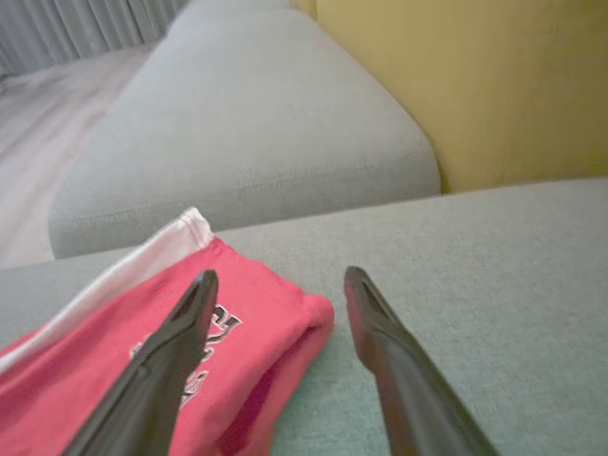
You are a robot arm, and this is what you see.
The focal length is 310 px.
the surface at [203, 209] z distance from camera: 386 millimeters
the surface at [44, 46] depth: 2708 millimeters
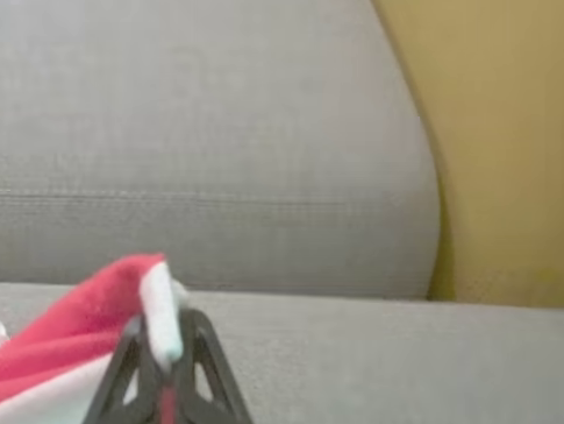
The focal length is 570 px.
the surface at [520, 242] z distance from camera: 419 millimeters
the surface at [47, 221] depth: 365 millimeters
